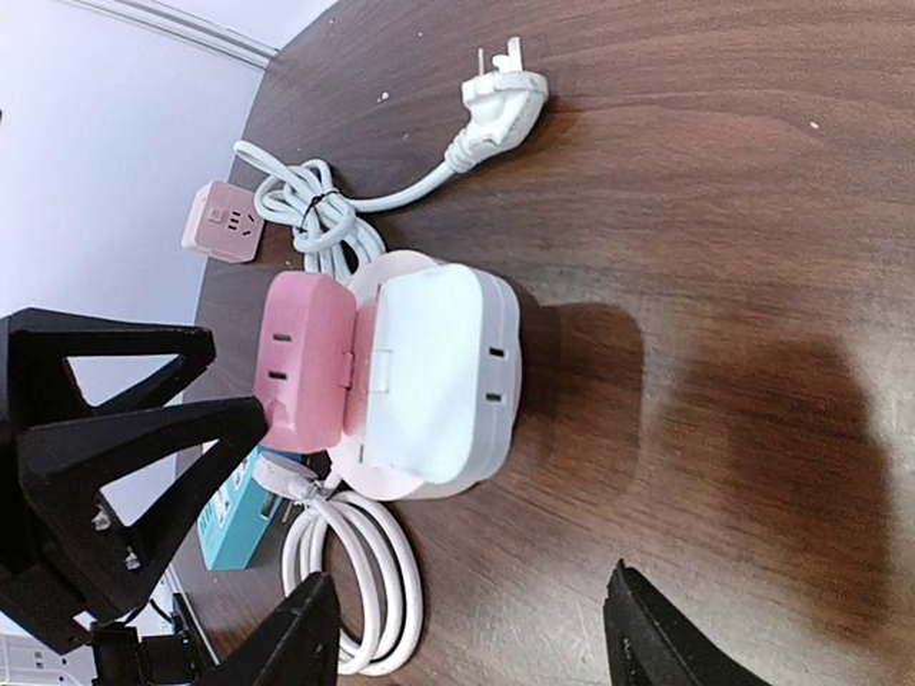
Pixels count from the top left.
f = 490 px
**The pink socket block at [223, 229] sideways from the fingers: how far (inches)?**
8.2 in left

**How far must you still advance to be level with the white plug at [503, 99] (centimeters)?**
13.3 cm

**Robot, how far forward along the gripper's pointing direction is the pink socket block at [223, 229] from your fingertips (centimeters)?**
31.7 cm

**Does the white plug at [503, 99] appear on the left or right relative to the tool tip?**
right

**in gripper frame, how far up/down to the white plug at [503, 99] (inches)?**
4.1 in up

